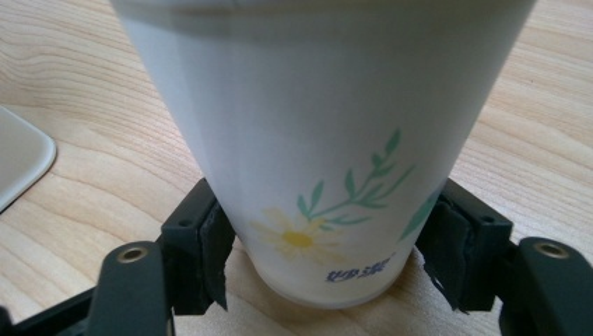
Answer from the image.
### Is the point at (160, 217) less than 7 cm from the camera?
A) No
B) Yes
A

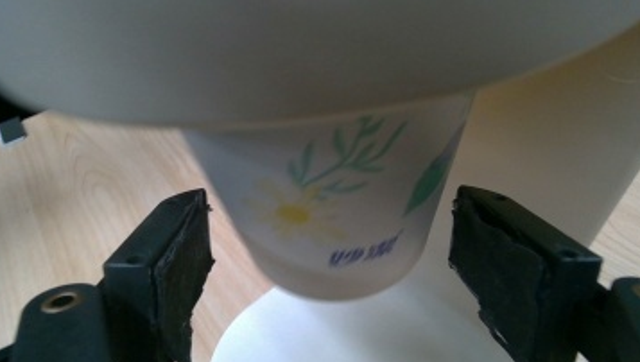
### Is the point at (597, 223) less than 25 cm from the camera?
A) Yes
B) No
A

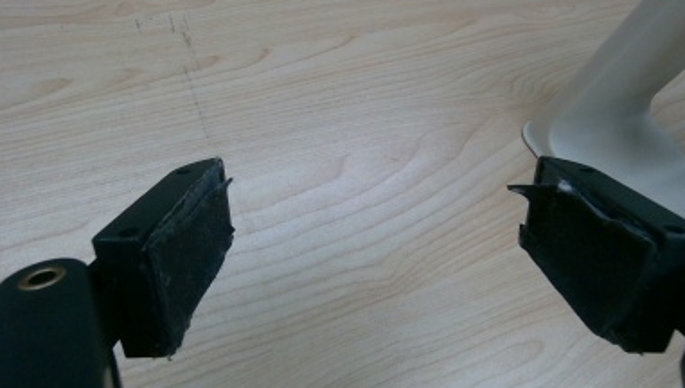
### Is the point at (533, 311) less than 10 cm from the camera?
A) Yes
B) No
B

